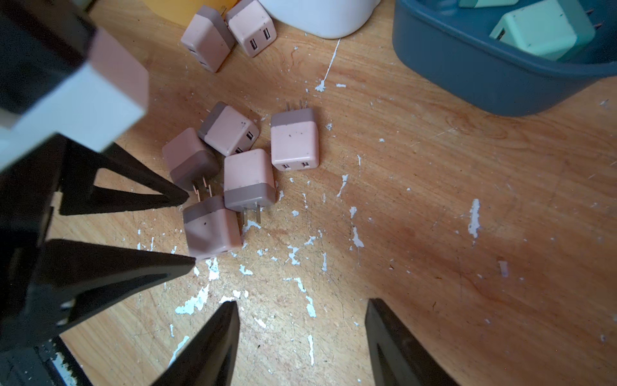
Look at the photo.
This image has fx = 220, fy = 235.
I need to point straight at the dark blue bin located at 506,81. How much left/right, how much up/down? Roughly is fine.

133 mm right, 83 mm up

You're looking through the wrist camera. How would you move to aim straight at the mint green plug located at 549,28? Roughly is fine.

179 mm right, 114 mm up

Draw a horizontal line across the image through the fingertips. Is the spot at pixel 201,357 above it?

no

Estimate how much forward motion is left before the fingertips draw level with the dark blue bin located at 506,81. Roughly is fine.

94 mm

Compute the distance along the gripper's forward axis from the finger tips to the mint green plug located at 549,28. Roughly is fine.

127 mm

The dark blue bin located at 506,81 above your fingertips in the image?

yes

